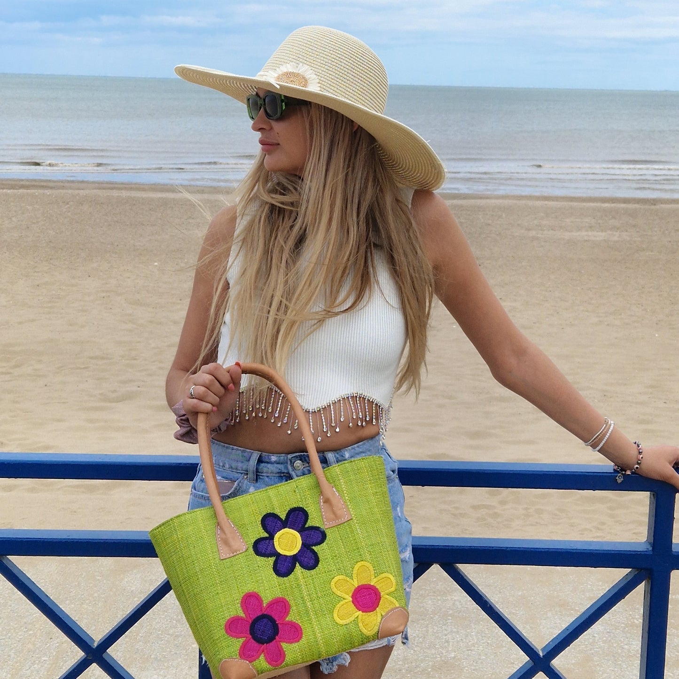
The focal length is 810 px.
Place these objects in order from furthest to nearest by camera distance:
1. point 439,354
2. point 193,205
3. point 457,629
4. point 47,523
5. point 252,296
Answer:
1. point 193,205
2. point 439,354
3. point 47,523
4. point 457,629
5. point 252,296

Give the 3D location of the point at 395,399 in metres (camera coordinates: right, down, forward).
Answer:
(0.46, 0.49, 6.69)

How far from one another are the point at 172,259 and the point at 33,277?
204cm

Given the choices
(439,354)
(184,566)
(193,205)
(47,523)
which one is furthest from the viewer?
(193,205)

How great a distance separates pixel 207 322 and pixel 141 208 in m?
15.0

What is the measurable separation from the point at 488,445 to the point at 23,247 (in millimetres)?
8651

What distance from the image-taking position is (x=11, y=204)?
51.9ft

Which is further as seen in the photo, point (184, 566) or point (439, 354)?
point (439, 354)

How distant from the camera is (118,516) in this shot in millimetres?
4613

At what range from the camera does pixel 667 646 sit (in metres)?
3.10

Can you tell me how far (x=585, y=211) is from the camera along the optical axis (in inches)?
678

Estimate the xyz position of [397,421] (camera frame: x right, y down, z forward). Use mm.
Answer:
(452, 634, 6312)

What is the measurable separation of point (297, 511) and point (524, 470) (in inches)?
23.3

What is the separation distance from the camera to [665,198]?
19.9 m

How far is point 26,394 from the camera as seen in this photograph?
6746 mm

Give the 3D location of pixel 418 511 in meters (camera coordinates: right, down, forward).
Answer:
(0.46, 1.00, 4.76)

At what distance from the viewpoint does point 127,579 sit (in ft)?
11.5

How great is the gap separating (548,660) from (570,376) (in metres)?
5.83

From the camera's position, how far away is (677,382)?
7273mm

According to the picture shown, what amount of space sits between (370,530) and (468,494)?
3.70 m

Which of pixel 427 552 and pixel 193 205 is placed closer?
pixel 427 552

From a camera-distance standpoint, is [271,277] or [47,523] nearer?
[271,277]

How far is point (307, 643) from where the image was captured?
1.35 meters
